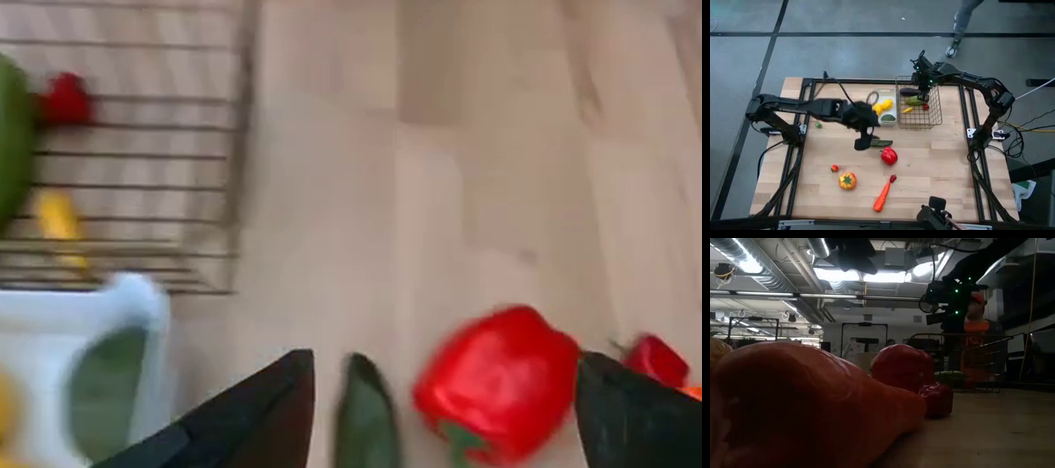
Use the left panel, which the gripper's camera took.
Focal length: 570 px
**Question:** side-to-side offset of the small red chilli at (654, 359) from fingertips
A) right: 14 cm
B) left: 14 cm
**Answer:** A) right: 14 cm

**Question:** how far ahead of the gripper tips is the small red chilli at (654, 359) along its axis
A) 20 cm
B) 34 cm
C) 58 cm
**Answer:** A) 20 cm

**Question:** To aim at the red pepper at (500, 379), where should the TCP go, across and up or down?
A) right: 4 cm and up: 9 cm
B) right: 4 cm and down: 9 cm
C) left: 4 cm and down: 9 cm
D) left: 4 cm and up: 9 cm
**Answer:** B) right: 4 cm and down: 9 cm

